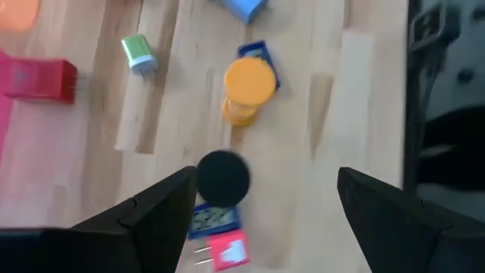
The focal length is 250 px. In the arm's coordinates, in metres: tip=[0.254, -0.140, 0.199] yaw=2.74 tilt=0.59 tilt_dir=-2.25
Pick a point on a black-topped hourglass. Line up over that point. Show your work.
Black-topped hourglass: pixel (223, 176)
Going straight down, the gripper lands at: (237, 186)
Offset right in the image ~ -0.010 m
Offset up in the image ~ 0.009 m
Image right, in the arm's axes = (cos(yaw), sin(yaw)) = (cos(2.74), sin(2.74)) = (-0.920, 0.391)
Image up, in the arm's axes = (-sin(yaw), cos(yaw)) = (-0.391, -0.920)
Move = offset right * image right + offset up * image up = -0.010 * (-0.920, 0.391) + 0.009 * (-0.391, -0.920) = (0.006, -0.012) m
New position = tip + move = (0.254, -0.140) + (0.006, -0.012) = (0.260, -0.152) m
Length of the move = sqrt(0.006**2 + (-0.012)**2) = 0.013 m
Lined up to begin with (within 0.02 m)? 0.013 < 0.02, so yes
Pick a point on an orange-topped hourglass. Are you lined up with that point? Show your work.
Orange-topped hourglass: pixel (248, 82)
Going straight down, the gripper lands at: (237, 186)
Offset right in the image ~ 0.009 m
Offset up in the image ~ 0.088 m
Image right, in the arm's axes = (cos(yaw), sin(yaw)) = (cos(2.74), sin(2.74)) = (-0.920, 0.391)
Image up, in the arm's axes = (-sin(yaw), cos(yaw)) = (-0.391, -0.920)
Move = offset right * image right + offset up * image up = 0.009 * (-0.920, 0.391) + 0.088 * (-0.391, -0.920) = (-0.043, -0.077) m
New position = tip + move = (0.254, -0.140) + (-0.043, -0.077) = (0.211, -0.217) m
Length of the move = sqrt((-0.043)**2 + (-0.077)**2) = 0.088 m
Lined up (within 0.02 m)? 0.088 >= 0.02, so no
